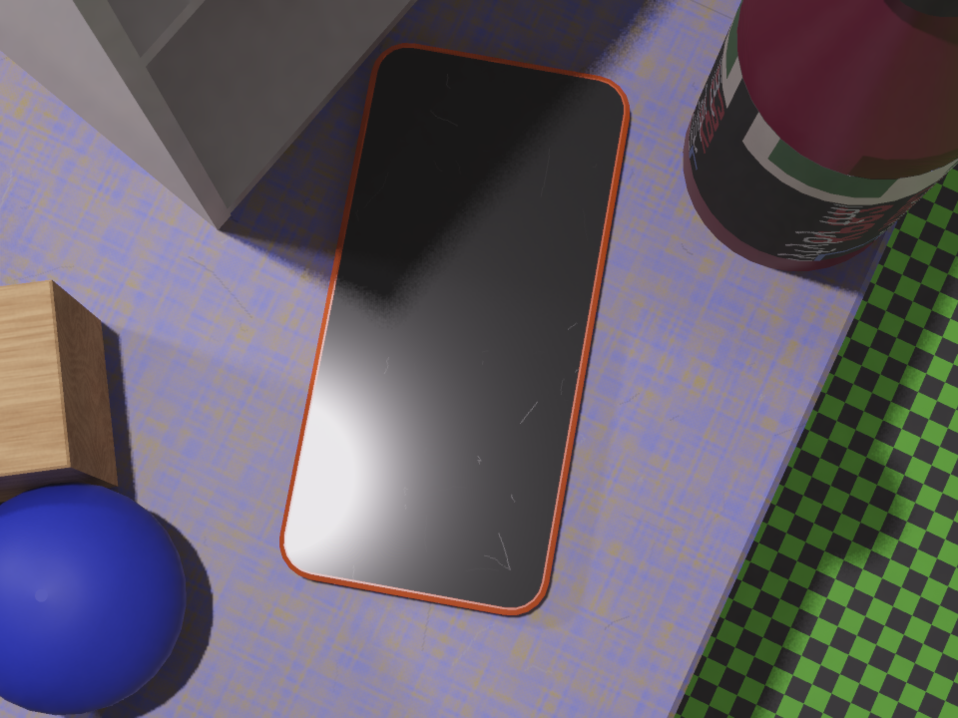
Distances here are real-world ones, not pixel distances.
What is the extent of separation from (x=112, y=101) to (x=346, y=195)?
0.10 m

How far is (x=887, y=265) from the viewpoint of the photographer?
1314 mm

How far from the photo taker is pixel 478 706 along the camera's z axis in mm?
489

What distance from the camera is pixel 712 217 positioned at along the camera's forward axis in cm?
49.9

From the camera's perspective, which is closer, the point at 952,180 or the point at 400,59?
the point at 400,59

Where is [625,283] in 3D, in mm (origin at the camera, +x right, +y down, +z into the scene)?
(42, -22, 508)

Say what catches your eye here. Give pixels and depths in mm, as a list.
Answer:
- phone (456,330): 497 mm

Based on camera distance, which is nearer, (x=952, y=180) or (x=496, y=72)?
(x=496, y=72)

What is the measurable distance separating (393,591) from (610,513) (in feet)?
0.21

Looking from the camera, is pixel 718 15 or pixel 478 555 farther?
pixel 718 15

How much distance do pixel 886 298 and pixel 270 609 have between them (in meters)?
0.90

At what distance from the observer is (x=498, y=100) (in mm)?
507

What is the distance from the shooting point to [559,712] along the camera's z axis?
0.49m

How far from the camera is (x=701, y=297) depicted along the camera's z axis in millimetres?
507

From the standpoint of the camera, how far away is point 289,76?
20.10 inches

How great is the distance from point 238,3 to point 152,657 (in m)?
0.19

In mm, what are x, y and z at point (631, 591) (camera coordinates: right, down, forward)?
(43, 66, 494)

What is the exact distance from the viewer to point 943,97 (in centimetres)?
37.3
